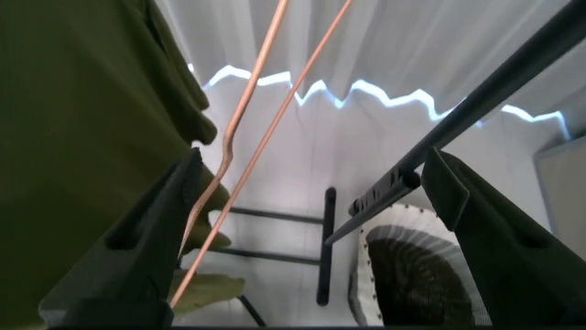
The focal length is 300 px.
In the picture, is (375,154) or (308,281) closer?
(308,281)

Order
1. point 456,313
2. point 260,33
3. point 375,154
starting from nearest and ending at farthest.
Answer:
point 456,313, point 260,33, point 375,154

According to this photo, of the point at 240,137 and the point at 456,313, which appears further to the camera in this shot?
the point at 240,137

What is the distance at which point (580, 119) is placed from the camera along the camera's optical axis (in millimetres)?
1206

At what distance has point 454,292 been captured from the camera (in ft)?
2.874

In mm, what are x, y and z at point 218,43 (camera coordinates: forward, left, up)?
(1109, 273, 455)

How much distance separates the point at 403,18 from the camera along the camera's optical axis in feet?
2.889

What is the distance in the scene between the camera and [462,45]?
0.942 metres

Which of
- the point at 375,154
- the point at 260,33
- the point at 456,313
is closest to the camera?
the point at 456,313

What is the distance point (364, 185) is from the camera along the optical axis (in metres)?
1.125

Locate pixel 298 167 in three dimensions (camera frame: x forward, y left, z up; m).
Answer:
(1.140, -0.027, -0.009)

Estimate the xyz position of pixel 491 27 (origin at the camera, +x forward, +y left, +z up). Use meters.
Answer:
(0.854, -0.585, 0.399)

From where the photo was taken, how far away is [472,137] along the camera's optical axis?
122.7 centimetres

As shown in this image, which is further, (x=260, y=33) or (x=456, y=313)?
(x=260, y=33)

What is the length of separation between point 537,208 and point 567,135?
0.370 meters

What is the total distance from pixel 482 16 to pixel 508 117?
0.615m

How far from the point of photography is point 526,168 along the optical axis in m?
1.193

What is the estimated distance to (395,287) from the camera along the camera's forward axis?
955 mm

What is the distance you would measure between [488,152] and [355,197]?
0.606m

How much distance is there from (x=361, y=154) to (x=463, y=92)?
450mm

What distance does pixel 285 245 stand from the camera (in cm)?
104.0

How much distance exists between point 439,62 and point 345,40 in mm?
357

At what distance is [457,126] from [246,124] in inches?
40.04
